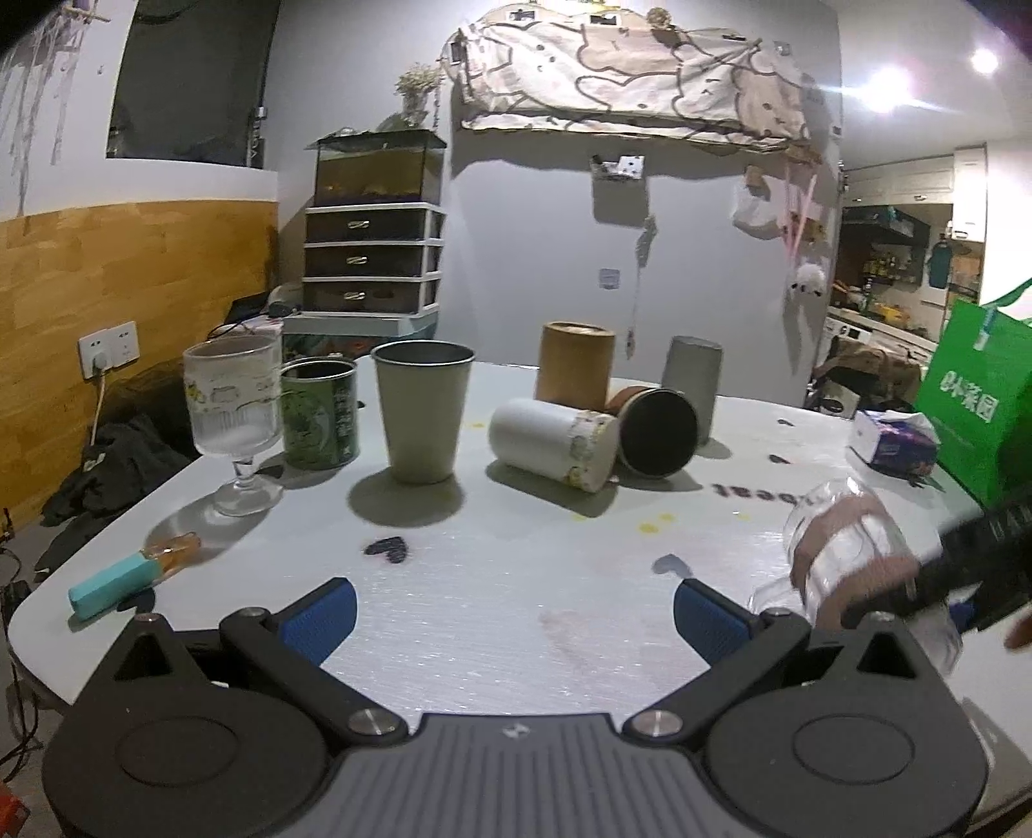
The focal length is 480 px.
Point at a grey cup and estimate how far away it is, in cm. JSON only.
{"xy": [420, 376], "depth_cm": 34.2}
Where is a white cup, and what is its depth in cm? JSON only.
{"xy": [571, 446], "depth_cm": 37.5}
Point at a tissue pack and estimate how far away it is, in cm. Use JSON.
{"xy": [897, 443], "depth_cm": 49.3}
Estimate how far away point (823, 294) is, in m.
1.14
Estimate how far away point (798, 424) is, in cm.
64.5
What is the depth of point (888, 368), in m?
1.17
